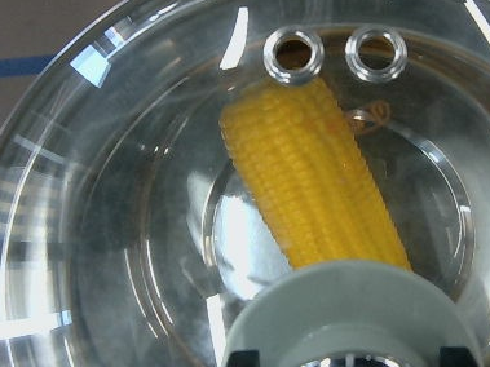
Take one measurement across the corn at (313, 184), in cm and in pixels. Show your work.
Physical size ≈ 4.9 cm
Endpoints: (259, 209), (365, 162)
Size in pixels = √((365 − 259)² + (209 − 162)²) = 116 px
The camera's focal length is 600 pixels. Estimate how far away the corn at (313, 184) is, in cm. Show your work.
Distance = focal length × physical size / size in pixels = 600 × 4.9 / 116 = 25.3 cm
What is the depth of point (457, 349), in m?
0.151
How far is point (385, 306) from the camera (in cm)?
15.0
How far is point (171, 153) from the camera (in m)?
0.245
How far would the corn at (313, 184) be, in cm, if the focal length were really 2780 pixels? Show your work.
Distance = focal length × physical size / size in pixels = 2780 × 4.9 / 116 = 117.4 cm
